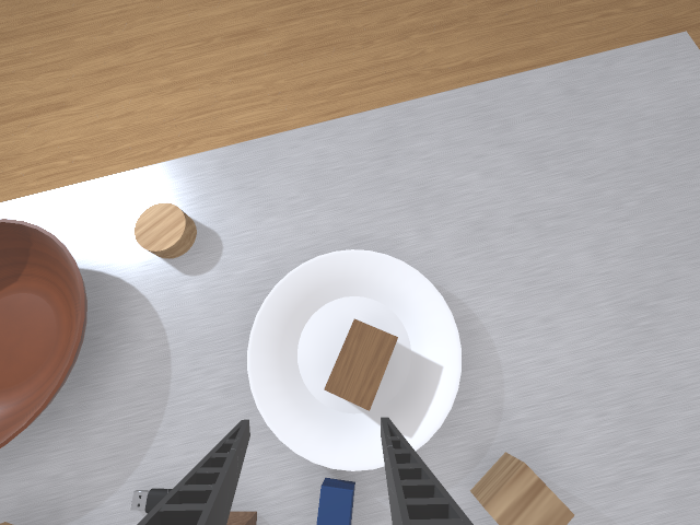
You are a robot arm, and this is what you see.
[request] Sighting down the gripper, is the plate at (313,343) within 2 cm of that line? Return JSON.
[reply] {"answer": false}
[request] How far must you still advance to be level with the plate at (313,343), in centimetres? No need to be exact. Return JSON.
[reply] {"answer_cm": 14}
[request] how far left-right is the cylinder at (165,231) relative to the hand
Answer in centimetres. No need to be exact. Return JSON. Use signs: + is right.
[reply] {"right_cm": -14}
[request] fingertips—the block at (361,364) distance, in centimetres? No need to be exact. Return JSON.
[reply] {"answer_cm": 11}
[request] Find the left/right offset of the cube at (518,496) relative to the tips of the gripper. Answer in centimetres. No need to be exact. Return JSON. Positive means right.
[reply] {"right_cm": 12}
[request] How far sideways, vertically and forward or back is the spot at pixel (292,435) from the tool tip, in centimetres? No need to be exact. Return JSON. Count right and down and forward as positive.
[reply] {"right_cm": -2, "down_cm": 8, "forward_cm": 9}
